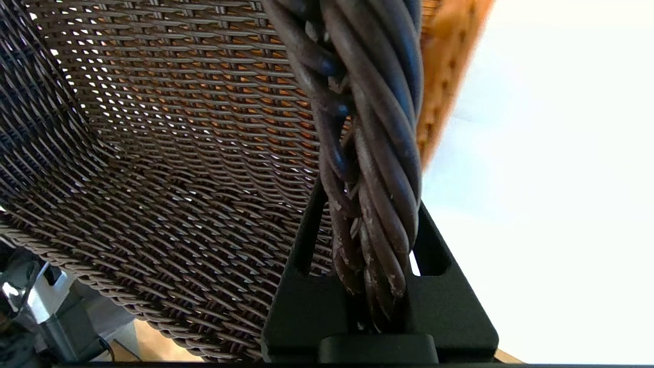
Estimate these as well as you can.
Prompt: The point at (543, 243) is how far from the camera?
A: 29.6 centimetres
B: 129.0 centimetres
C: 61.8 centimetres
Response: A

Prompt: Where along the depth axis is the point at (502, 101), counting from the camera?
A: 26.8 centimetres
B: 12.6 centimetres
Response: A

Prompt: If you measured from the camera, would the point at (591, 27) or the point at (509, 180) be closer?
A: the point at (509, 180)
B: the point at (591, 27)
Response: B

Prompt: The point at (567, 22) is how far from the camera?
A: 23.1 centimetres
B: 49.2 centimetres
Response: A

